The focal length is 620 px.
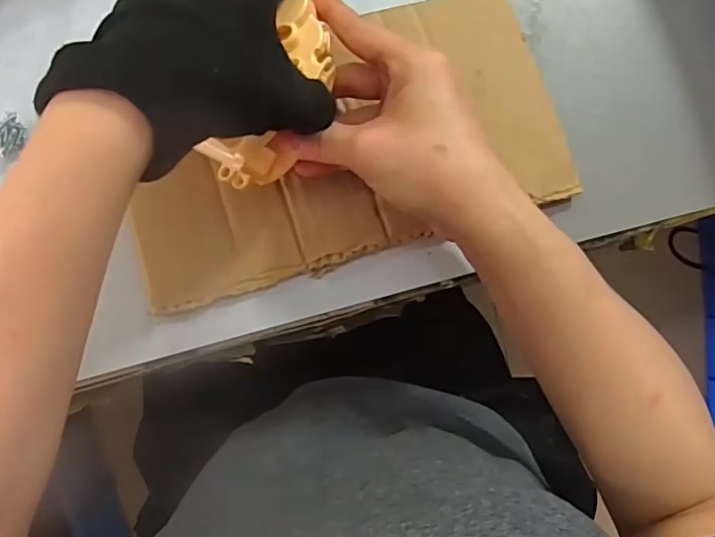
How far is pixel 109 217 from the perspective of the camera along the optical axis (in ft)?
0.633

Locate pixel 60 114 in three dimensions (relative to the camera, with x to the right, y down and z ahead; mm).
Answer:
(-97, -55, 188)

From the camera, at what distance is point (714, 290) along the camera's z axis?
3.451 feet

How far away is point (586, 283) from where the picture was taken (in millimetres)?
259

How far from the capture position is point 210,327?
318 mm

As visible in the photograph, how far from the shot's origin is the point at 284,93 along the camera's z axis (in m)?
0.241

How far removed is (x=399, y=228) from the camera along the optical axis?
0.323m

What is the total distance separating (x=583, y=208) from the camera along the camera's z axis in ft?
1.119

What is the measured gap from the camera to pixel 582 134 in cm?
34.1

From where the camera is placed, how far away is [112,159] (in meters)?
0.186
